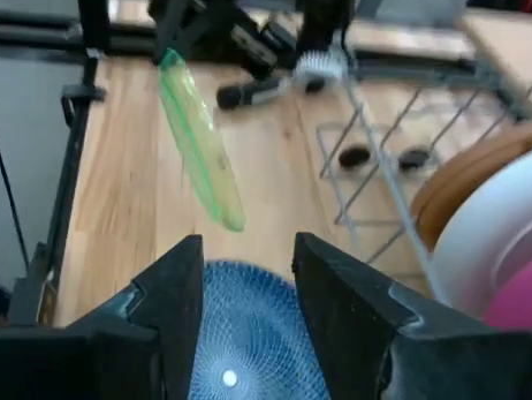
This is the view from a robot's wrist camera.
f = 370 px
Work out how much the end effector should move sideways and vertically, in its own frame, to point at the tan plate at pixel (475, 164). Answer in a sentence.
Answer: Aligning the claw with the tan plate at pixel (475, 164) in the gripper's own frame takes 21.1 centimeters to the right and 3.4 centimeters down.
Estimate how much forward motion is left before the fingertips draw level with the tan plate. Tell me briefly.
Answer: Around 20.6 centimeters to go.
